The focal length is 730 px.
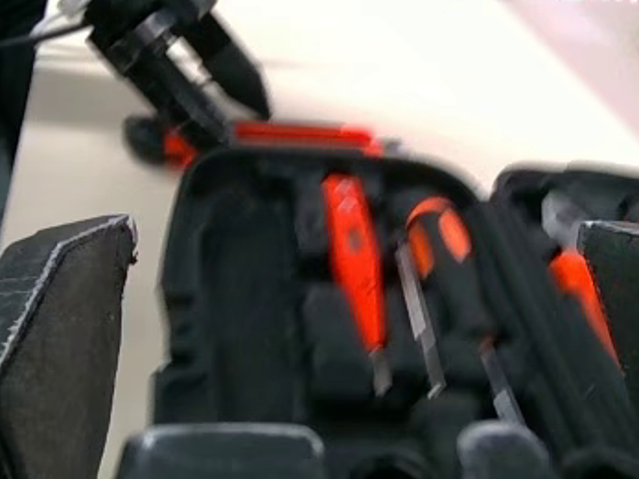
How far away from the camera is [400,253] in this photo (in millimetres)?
317

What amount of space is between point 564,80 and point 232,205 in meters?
0.315

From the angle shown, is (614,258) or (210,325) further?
(210,325)

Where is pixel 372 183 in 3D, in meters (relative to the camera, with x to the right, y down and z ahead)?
(0.025, -0.027, 0.346)

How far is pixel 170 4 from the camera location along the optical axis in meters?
0.334

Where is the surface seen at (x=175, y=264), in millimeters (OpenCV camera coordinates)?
(-54, 9, 275)

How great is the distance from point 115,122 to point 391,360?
0.734ft

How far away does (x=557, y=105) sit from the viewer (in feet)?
1.623

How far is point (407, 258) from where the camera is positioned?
1.032ft

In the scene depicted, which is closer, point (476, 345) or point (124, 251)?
point (124, 251)

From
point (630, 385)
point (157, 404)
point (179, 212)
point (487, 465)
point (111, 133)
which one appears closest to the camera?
point (487, 465)

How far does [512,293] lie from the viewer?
294 mm

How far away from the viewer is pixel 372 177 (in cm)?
34.8

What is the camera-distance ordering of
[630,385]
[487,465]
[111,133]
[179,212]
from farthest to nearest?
[111,133], [179,212], [630,385], [487,465]

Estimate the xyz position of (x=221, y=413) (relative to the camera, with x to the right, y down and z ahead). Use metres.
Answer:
(-0.032, 0.056, 0.238)

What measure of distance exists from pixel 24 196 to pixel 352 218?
0.156 m

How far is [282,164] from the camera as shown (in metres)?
0.344

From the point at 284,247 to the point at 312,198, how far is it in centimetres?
2.8

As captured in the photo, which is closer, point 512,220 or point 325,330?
point 325,330

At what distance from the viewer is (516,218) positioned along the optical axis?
330 mm

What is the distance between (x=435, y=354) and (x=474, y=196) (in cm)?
10.3

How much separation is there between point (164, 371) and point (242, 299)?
5.9cm

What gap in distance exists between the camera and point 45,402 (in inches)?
2.67
